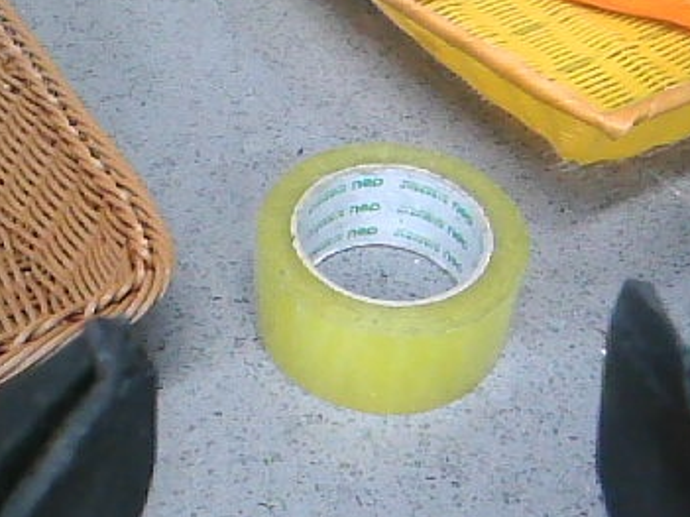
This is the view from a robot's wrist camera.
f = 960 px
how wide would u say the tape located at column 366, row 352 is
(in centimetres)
10.3

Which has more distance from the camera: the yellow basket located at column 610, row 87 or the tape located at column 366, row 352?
yellow basket

